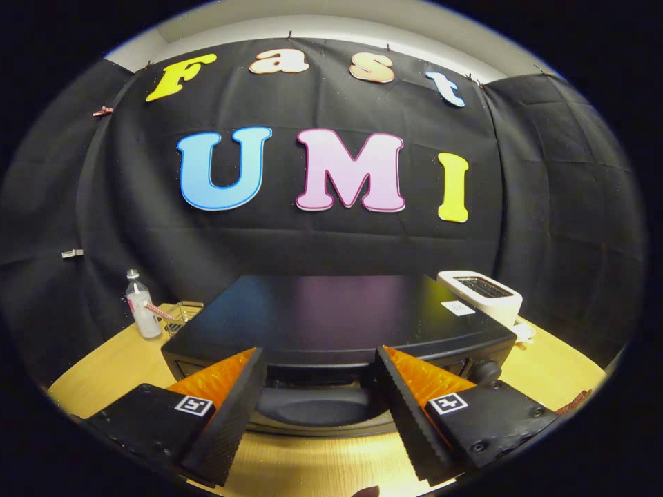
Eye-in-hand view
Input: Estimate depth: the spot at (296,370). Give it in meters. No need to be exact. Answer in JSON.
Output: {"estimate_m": 0.14}
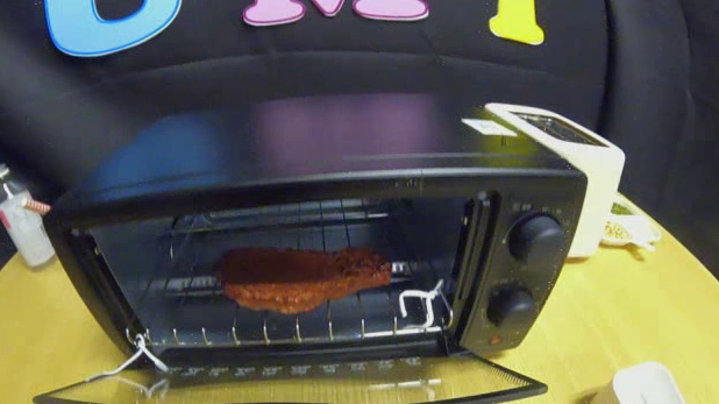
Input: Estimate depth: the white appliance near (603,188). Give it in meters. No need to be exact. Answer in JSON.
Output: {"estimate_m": 0.37}
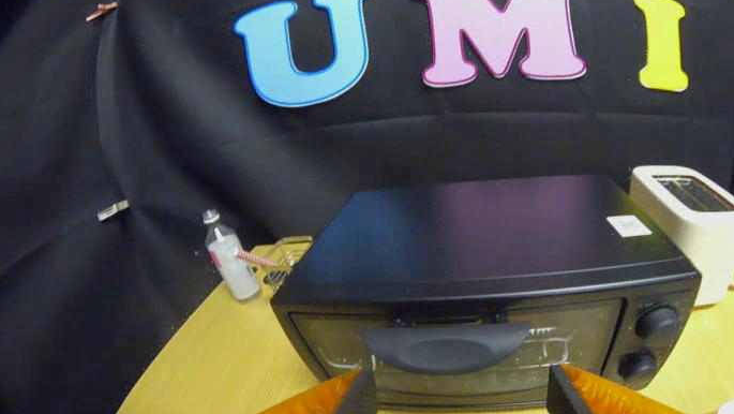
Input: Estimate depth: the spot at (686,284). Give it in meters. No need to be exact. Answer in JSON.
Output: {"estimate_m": 0.16}
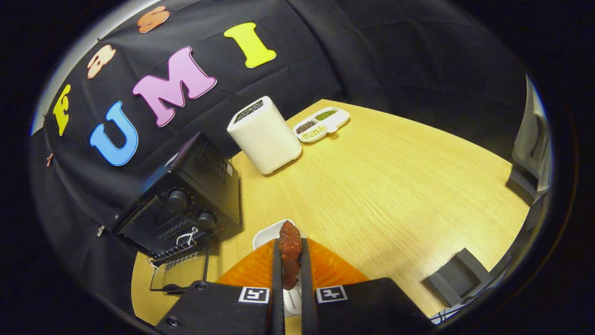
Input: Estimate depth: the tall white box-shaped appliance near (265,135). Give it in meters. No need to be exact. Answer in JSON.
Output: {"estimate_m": 0.37}
